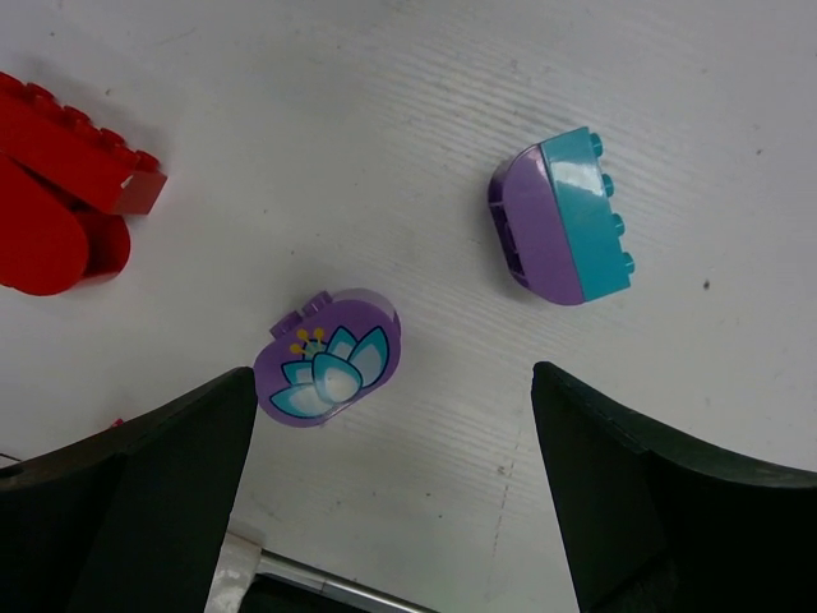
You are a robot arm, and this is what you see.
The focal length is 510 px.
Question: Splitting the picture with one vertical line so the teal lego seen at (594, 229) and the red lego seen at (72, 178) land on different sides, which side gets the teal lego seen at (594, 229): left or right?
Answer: Right.

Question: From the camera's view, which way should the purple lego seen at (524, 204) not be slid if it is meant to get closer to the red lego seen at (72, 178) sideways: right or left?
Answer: Right.

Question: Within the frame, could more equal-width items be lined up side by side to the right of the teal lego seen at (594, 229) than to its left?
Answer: No.

